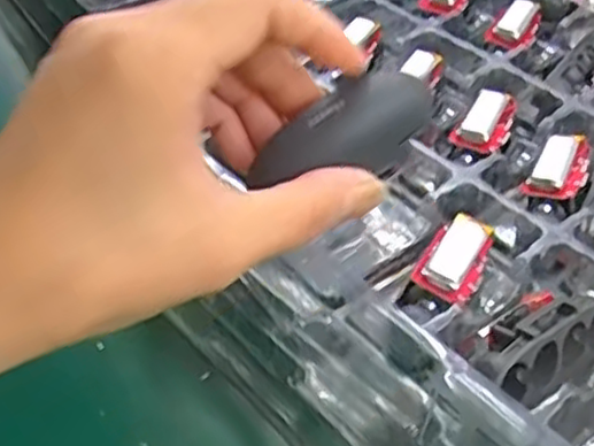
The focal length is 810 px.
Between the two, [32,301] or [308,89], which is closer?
[32,301]

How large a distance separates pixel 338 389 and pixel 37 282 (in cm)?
13.8

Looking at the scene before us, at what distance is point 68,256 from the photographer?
198 millimetres

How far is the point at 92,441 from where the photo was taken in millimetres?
336

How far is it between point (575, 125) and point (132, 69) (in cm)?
20.7

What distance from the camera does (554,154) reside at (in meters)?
0.318

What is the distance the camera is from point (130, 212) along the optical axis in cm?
20.2

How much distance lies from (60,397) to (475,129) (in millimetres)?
210

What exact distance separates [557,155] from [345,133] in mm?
109

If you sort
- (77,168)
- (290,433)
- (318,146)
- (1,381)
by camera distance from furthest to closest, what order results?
(1,381)
(290,433)
(318,146)
(77,168)

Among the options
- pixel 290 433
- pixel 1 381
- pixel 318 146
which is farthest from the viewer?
pixel 1 381

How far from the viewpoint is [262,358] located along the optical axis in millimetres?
312

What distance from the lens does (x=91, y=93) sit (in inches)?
7.79

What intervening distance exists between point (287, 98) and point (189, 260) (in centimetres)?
7.4

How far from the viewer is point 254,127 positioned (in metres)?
0.273

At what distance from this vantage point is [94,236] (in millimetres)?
198

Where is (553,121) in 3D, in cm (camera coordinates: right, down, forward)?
(10.7, -4.2, 33.2)

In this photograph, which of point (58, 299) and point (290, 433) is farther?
point (290, 433)

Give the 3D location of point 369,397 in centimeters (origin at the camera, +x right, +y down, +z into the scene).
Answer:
(2.7, 6.4, 29.7)

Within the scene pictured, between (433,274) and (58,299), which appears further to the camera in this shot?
(433,274)

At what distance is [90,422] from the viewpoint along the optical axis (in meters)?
0.342

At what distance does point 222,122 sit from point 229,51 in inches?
2.19

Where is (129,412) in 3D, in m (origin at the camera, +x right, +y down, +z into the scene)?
(-0.071, 0.080, 0.344)
